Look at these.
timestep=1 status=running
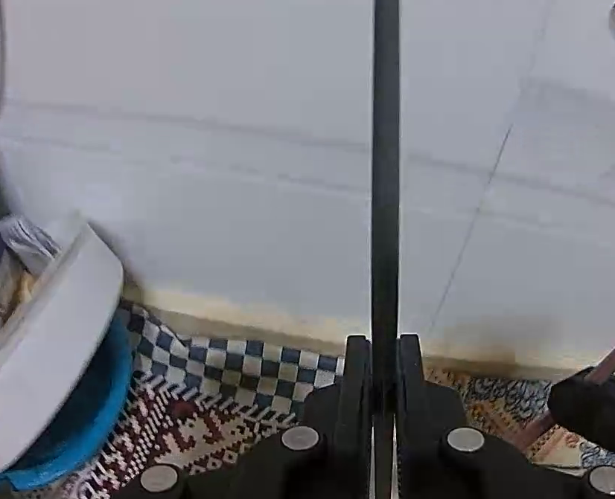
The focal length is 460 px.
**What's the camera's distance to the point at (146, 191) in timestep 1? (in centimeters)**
The point at (146, 191) in timestep 1 sits about 30.5 cm away.

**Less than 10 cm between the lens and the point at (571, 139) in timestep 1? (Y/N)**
N

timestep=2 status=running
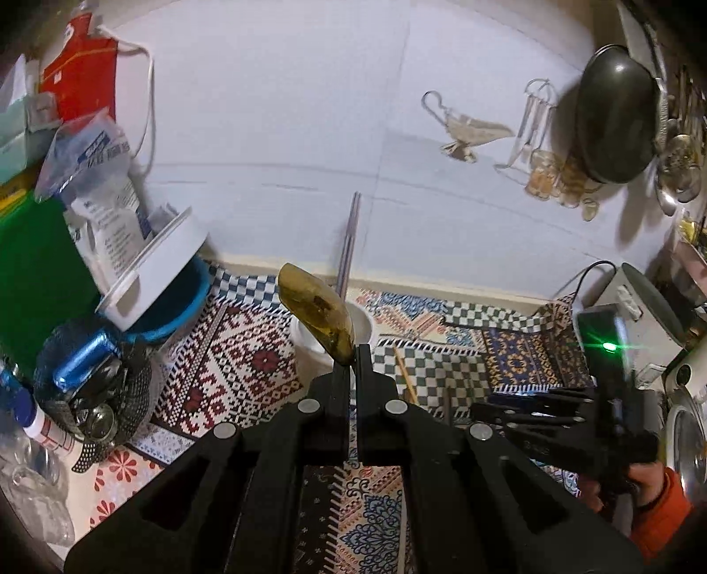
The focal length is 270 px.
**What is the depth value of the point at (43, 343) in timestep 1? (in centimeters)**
That's 19.2 cm.

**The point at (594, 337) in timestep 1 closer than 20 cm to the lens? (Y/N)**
N

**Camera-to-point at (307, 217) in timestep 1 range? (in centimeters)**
Looks like 29.7 cm.

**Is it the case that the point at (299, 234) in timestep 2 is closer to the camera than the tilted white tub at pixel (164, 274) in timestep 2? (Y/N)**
N

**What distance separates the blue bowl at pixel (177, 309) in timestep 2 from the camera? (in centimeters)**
Maybe 30.3 cm.

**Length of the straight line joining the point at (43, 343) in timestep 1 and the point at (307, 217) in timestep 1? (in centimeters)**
Looks like 17.9 cm.

